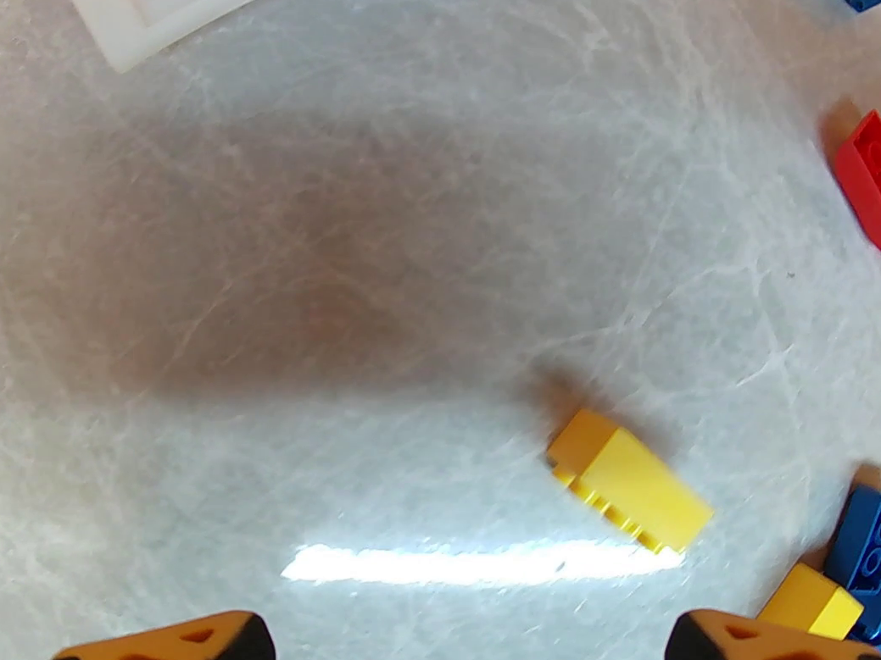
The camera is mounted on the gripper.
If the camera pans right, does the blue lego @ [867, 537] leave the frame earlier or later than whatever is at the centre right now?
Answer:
Later
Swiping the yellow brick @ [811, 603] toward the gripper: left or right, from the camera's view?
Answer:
Left
